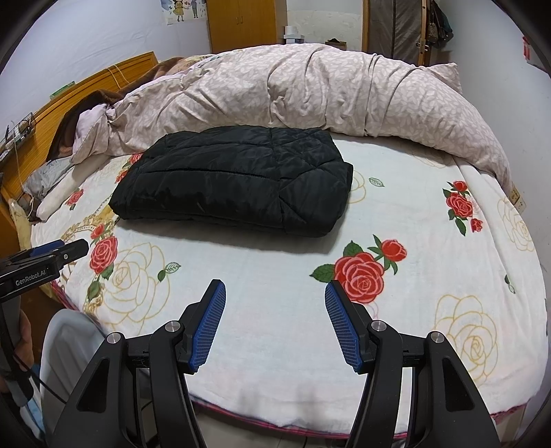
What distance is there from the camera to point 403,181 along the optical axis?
0.45m

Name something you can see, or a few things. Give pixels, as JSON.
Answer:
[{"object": "wardrobe", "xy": [241, 23]}]

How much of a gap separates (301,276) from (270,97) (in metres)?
0.54

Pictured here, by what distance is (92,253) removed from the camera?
36.3cm

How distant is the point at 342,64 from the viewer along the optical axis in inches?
18.85

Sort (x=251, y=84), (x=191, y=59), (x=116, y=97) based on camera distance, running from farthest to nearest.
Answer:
(x=191, y=59) → (x=116, y=97) → (x=251, y=84)

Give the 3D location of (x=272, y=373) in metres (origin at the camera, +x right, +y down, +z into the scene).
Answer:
(-0.002, 0.186, 0.233)

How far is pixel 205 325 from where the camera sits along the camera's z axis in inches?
3.24

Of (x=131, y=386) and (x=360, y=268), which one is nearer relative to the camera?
(x=131, y=386)

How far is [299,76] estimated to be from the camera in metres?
0.52

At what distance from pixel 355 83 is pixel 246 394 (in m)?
0.74

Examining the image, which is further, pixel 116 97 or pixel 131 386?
pixel 116 97

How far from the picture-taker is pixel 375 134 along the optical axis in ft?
1.80

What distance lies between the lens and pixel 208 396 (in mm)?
211

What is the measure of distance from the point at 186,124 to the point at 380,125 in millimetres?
623

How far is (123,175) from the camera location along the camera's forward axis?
57.0cm

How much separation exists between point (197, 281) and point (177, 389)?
0.972 ft

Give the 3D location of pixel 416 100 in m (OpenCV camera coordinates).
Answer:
(0.406, -0.372, 0.414)
